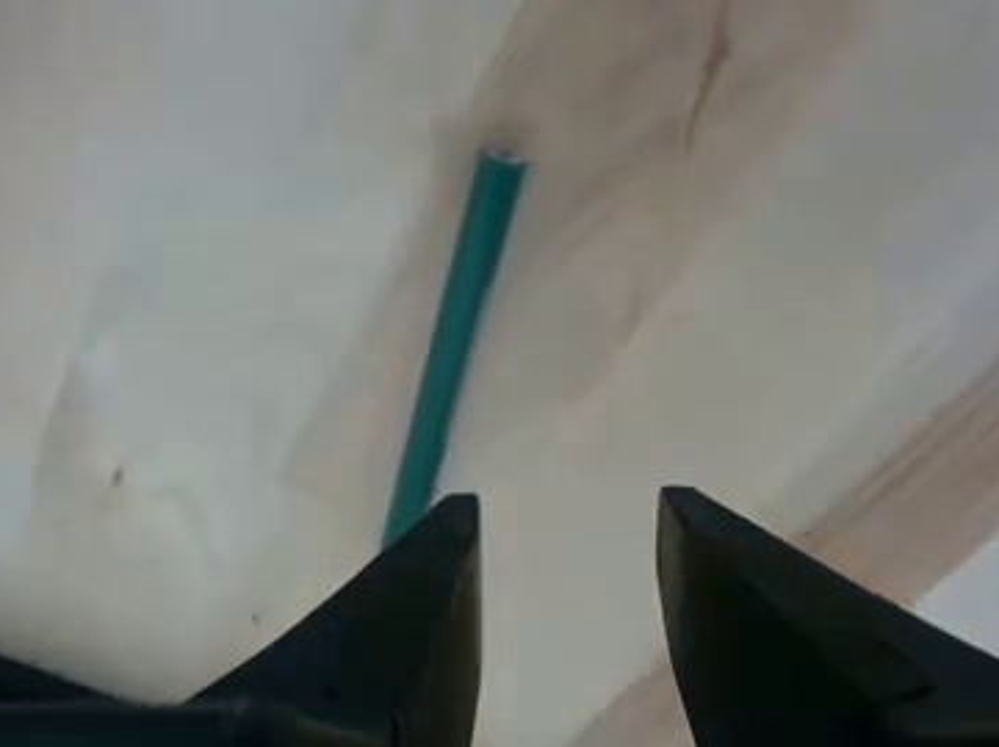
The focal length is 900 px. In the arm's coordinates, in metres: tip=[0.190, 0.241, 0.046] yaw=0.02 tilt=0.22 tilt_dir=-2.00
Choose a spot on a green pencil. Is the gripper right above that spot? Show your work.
Green pencil: at (452, 341)
Going straight down, the gripper lands at: (571, 317)
Gap right in the picture: about -0.021 m
Gap up in the picture: about -0.006 m
Picture right, in the arm's axes = (cos(yaw), sin(yaw)) = (cos(0.02), sin(0.02)) = (1.000, 0.020)
Picture up, in the arm's axes = (-sin(yaw), cos(yaw)) = (-0.020, 1.000)
Move = gap right * picture right + gap up * picture up = -0.021 * (1.000, 0.020) + (-0.006) * (-0.020, 1.000) = (-0.021, -0.006) m
Goal = tip + move = (0.190, 0.241) + (-0.021, -0.006) = (0.169, 0.235) m
Length of the move = sqrt((-0.021)^2 + (-0.006)^2) = 0.022 m
Lined up (within 0.02 m)? 0.022 >= 0.02, so no
